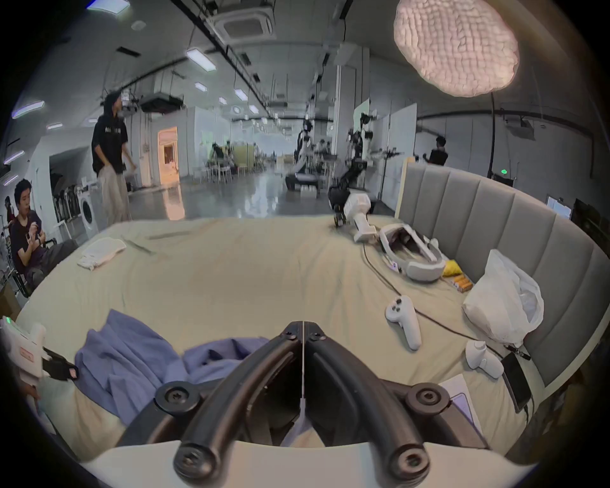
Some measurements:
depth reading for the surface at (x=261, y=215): 2.32 meters
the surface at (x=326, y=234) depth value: 0.74 meters
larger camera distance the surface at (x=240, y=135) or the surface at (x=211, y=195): the surface at (x=240, y=135)
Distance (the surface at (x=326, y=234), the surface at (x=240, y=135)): 6.92 meters
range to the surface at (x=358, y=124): 3.26 meters
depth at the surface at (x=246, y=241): 0.64 meters
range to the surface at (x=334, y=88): 4.68 meters
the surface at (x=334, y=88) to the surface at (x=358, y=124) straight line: 3.17 meters
